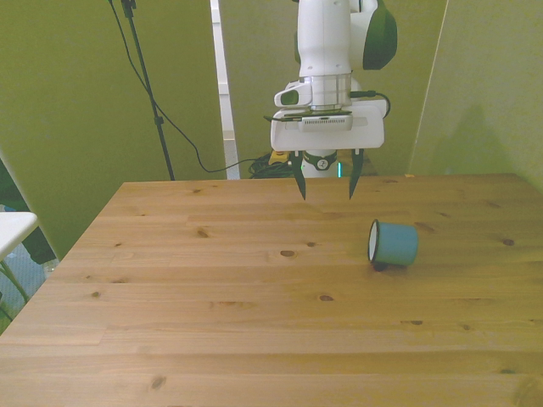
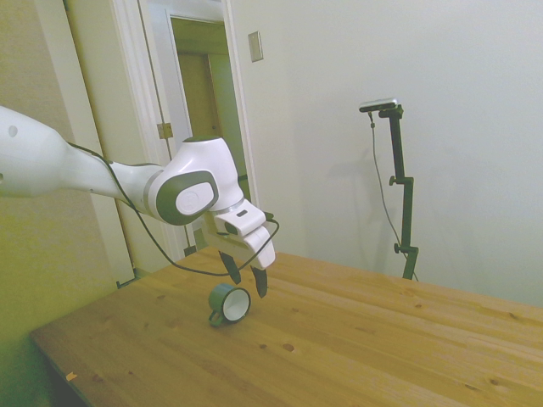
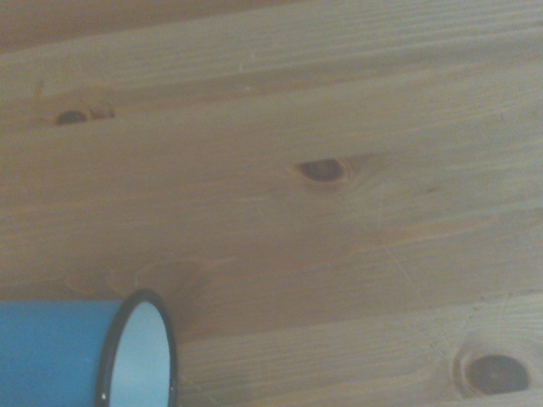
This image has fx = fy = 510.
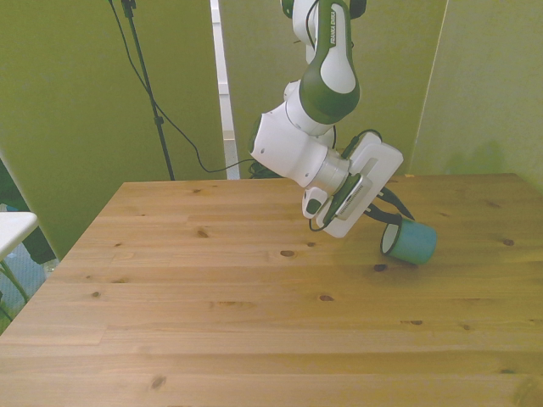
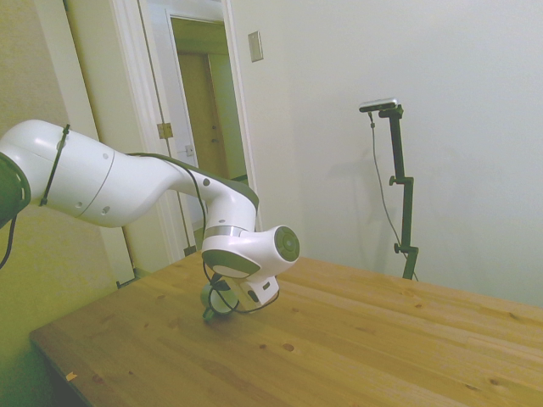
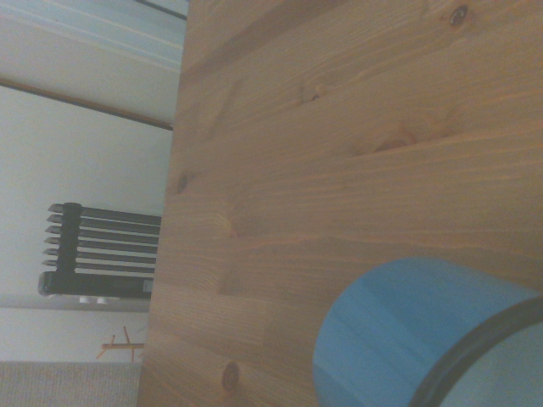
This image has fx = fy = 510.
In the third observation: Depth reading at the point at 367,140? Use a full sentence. By my estimate, the point at 367,140 is 30.8 cm from the camera.
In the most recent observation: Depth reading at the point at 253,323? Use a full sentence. The range from the camera to the point at 253,323 is 35.8 cm.
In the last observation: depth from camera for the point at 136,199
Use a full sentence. Relative to the camera, the point at 136,199 sits at a depth of 203.9 cm.
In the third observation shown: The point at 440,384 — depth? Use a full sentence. The camera's distance to the point at 440,384 comes out to 27.1 cm.
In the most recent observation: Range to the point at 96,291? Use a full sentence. Along the camera's viewing axis, the point at 96,291 is 168.2 cm out.
